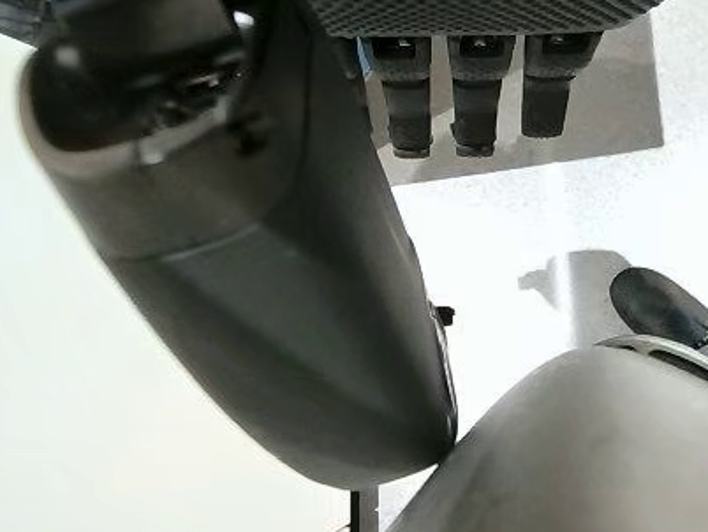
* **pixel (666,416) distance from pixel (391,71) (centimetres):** 10.9
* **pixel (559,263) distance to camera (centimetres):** 62.4
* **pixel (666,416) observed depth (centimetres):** 7.8
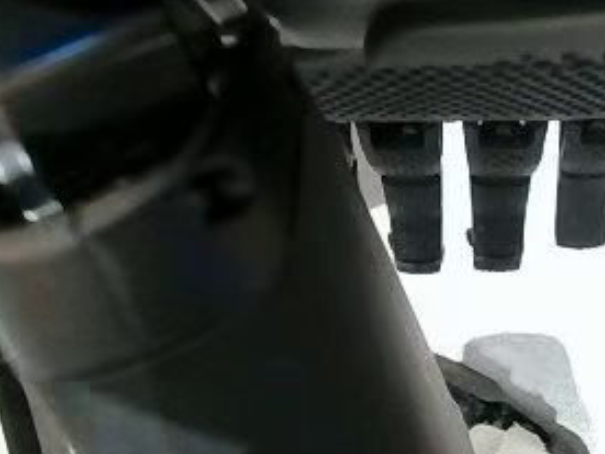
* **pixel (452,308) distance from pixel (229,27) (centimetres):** 62.3
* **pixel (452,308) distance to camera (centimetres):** 65.3
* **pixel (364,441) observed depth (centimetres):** 6.1
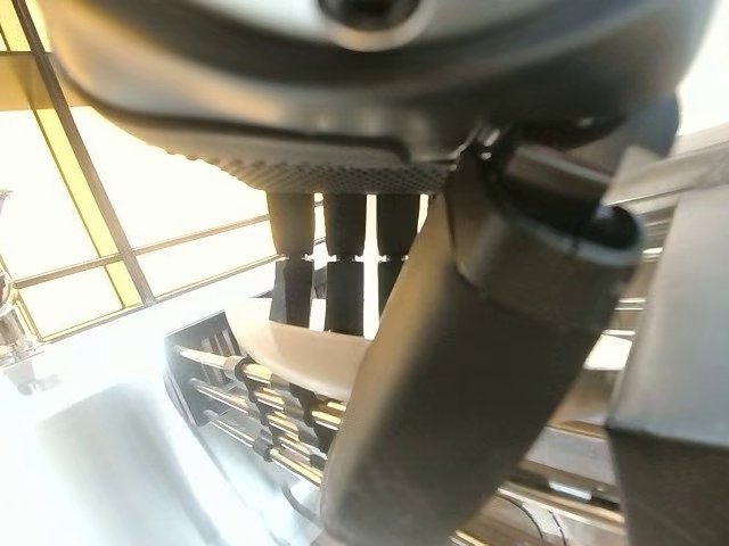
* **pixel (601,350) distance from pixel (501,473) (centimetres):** 3.2
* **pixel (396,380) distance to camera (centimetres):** 6.5
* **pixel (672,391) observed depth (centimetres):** 5.4
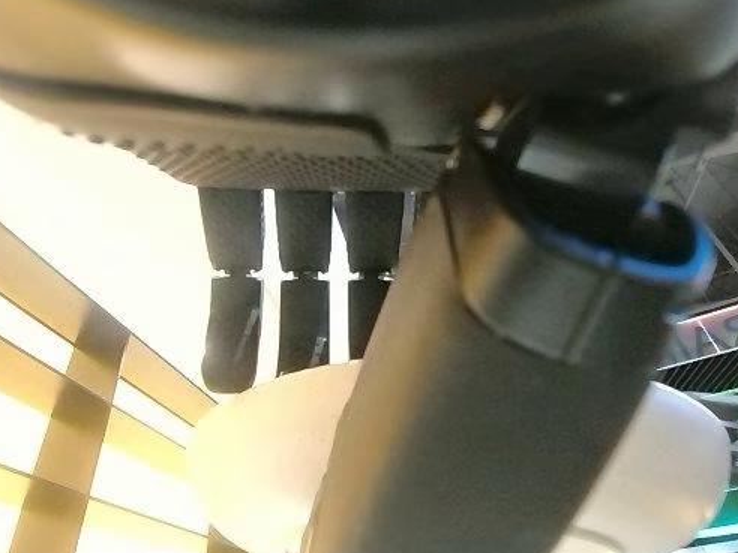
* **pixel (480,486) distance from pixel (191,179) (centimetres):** 7.2
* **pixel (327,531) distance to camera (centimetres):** 7.8
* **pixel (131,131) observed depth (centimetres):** 6.3
